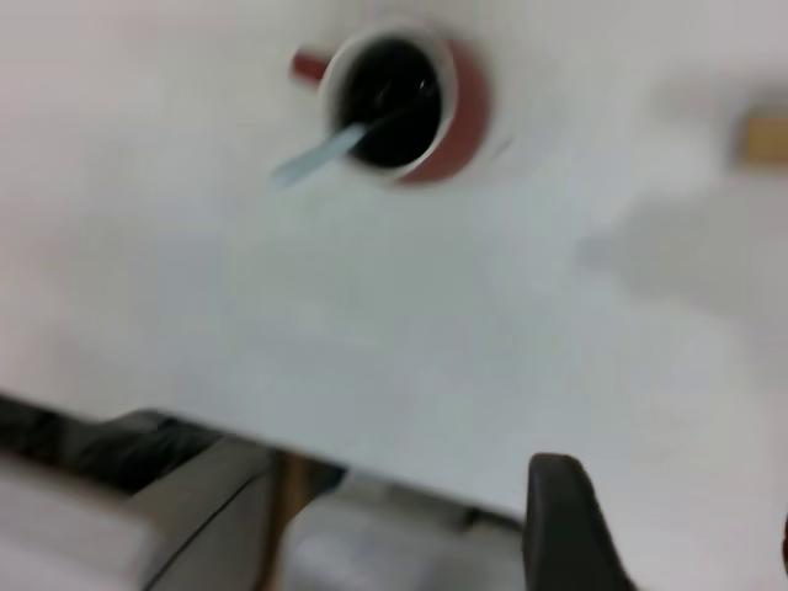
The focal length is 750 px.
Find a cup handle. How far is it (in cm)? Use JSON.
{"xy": [308, 67], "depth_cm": 50.4}
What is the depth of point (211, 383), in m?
0.61
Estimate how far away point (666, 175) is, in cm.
47.2
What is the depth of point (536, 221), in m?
0.51
